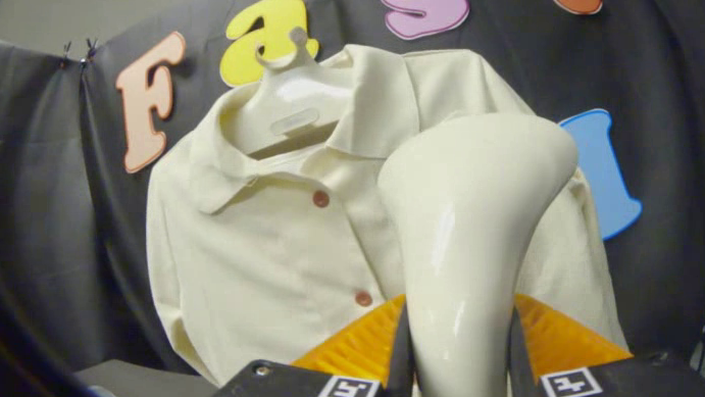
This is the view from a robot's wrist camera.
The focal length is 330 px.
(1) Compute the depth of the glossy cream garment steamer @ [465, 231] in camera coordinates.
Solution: Around 11.1 cm
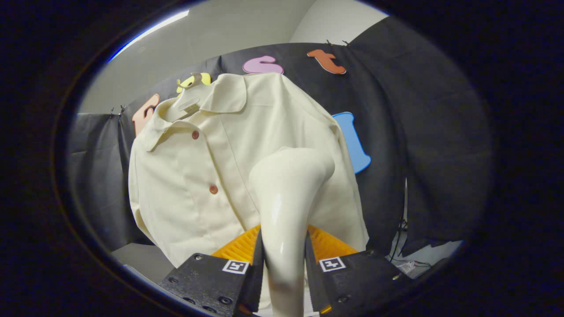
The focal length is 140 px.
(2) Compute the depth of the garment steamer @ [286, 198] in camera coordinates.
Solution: Around 11.6 cm
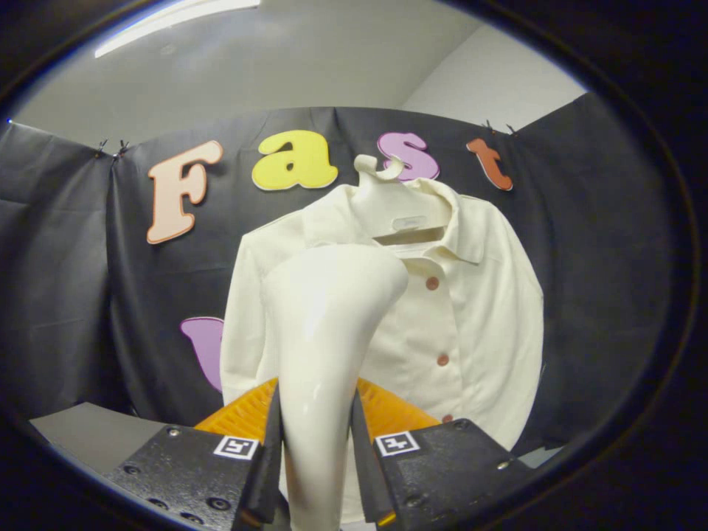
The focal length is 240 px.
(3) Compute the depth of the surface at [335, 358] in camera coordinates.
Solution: Around 10.8 cm
